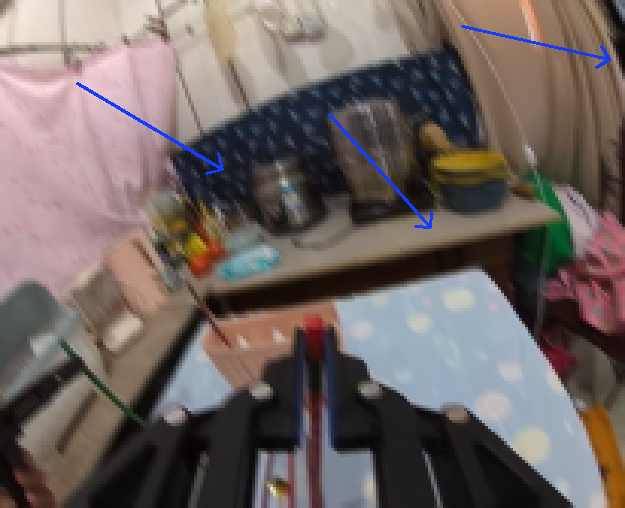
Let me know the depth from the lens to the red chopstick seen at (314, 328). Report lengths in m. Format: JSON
{"value_m": 0.102}
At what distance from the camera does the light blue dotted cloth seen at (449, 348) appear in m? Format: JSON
{"value_m": 0.384}
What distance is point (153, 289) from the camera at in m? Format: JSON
{"value_m": 0.777}
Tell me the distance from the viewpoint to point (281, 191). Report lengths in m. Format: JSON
{"value_m": 0.961}
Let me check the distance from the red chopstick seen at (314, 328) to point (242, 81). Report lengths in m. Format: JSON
{"value_m": 1.394}
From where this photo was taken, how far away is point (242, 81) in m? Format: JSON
{"value_m": 1.139}
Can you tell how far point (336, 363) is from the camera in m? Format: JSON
{"value_m": 0.086}
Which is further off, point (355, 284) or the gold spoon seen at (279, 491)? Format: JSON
{"value": "point (355, 284)"}
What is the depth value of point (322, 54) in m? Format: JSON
{"value_m": 1.042}
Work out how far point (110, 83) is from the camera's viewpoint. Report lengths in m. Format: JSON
{"value_m": 0.811}
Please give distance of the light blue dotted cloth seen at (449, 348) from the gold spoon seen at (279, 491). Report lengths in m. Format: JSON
{"value_m": 0.324}
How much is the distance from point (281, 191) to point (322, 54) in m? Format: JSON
{"value_m": 0.715}
